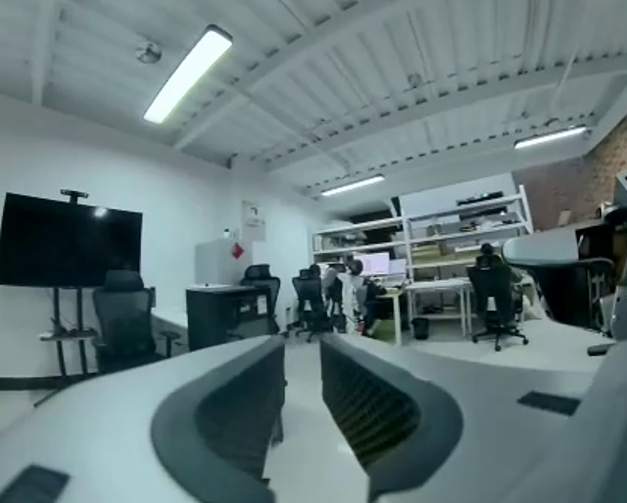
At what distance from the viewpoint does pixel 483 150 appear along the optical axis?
15.884 ft

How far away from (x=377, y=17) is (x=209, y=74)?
2331 millimetres

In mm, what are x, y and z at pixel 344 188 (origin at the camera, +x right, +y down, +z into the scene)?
(896, -1781, 6285)

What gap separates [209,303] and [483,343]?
472.1 cm

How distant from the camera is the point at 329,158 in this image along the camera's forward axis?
523.0 cm

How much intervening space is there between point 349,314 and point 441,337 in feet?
7.278

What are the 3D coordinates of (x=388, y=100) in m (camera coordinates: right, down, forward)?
(1.360, -2.626, 3.396)

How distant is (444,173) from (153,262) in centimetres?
753.0

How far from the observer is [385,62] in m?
2.509

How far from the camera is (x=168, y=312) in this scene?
298.2 centimetres

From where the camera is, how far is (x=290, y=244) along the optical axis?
642.9 centimetres

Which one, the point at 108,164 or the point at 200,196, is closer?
the point at 108,164

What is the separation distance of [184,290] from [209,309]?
8.919ft

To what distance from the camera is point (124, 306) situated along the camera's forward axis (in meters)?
2.300

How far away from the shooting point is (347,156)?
18.486 ft

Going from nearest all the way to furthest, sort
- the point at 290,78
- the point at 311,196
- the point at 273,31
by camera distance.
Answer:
the point at 273,31, the point at 290,78, the point at 311,196

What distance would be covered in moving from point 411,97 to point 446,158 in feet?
9.296

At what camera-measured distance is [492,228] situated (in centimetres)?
495.6

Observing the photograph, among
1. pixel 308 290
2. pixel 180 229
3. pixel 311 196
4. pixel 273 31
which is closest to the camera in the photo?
pixel 273 31

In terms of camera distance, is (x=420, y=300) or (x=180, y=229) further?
(x=420, y=300)

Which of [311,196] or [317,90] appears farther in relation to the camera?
[311,196]

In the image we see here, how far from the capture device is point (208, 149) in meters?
4.602

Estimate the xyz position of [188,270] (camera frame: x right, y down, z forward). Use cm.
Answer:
(-234.6, 40.7, 401.1)
